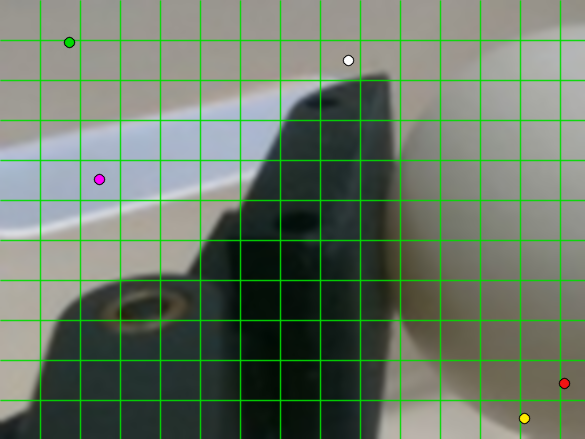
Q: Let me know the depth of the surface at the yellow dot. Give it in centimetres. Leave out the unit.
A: 10.1
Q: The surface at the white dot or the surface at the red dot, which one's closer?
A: surface at the red dot
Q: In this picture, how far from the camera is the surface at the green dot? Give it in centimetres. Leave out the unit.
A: 18.8
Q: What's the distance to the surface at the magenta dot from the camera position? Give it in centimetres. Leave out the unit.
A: 34.7
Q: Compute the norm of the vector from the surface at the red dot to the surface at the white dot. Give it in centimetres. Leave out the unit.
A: 12.0
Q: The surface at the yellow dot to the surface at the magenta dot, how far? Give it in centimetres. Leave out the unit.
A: 26.4
